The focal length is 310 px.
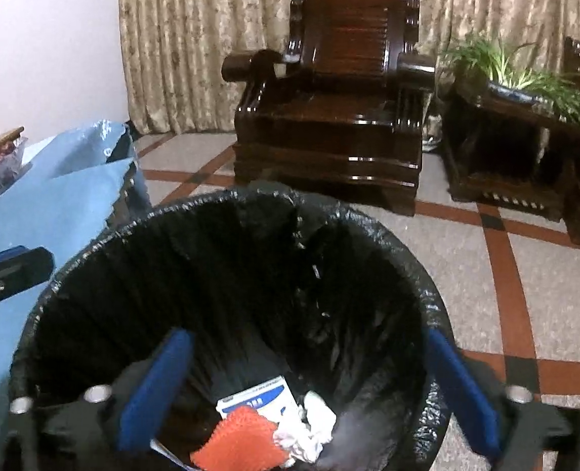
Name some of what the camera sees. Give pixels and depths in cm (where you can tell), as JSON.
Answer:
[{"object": "crumpled white tissue", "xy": [308, 433], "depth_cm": 31.1}, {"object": "toothbrush-like stick", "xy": [187, 466]}, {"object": "plant stand", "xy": [510, 129], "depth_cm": 110.6}, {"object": "black-lined trash bin", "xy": [55, 291], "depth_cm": 22.4}]

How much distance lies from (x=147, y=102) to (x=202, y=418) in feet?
8.400

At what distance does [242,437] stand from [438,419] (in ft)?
0.879

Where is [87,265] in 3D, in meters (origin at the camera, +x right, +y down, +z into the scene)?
(-0.202, 0.028, 0.258)

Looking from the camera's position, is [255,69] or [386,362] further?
[255,69]

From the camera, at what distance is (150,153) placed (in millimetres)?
2012

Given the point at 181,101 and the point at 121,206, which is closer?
the point at 121,206

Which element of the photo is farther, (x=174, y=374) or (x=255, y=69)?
(x=255, y=69)

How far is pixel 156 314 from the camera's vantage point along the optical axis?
0.321 m

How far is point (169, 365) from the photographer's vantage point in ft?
0.289

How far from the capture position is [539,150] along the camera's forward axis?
1354 mm

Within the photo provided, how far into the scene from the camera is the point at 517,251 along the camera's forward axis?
3.129ft

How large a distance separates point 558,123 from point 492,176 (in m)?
0.434

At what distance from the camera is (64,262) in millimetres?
306

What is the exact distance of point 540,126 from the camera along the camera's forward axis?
0.936m

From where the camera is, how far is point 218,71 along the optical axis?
1.948m

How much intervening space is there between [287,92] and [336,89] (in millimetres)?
292

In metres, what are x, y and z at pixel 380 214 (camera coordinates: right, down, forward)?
(0.360, -0.084, 1.193)
